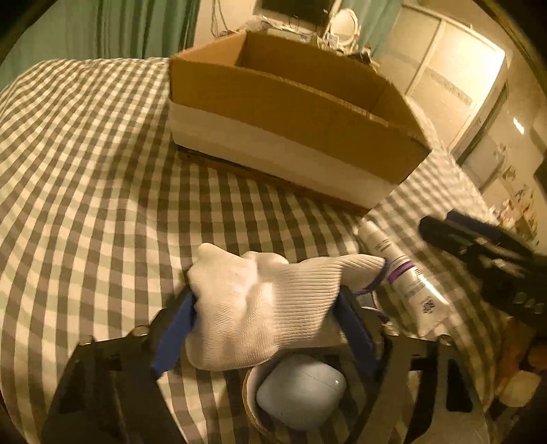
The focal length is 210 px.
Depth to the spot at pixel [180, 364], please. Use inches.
3.9 inches
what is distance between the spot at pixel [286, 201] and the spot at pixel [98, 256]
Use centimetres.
16.6 centimetres
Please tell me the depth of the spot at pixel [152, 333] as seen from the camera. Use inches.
2.7 inches
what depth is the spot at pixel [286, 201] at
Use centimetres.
19.4 centimetres
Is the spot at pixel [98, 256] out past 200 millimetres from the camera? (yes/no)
no
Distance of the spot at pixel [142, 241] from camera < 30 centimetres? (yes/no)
yes
